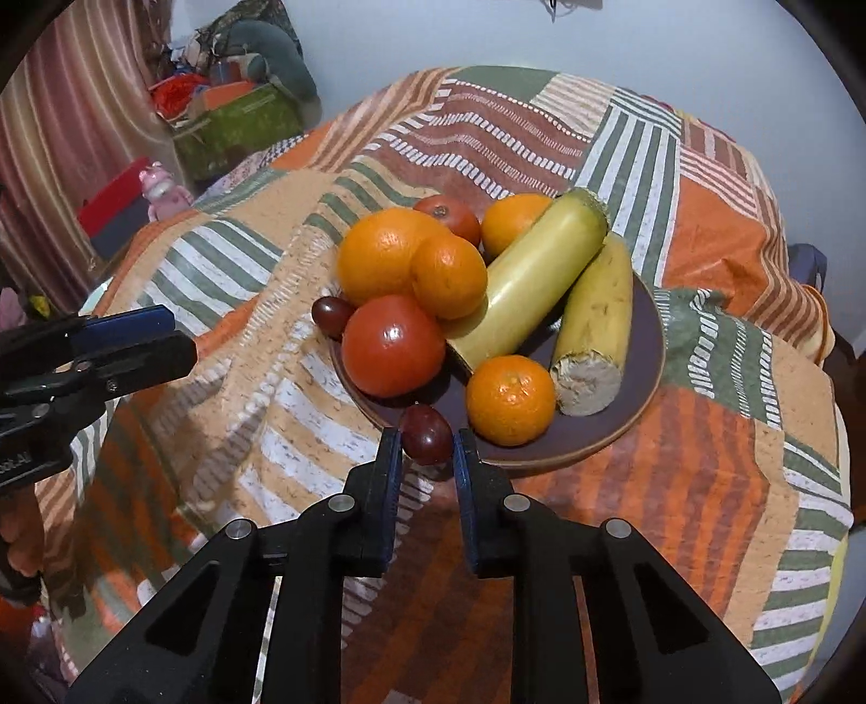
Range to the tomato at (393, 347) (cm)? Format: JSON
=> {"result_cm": 13.2}
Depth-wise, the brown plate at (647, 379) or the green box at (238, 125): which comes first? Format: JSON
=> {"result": "brown plate"}
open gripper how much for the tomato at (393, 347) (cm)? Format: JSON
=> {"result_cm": 4.5}
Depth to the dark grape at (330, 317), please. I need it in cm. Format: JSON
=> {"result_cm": 16.6}
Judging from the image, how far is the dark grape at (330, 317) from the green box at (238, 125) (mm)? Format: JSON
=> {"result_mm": 1339}
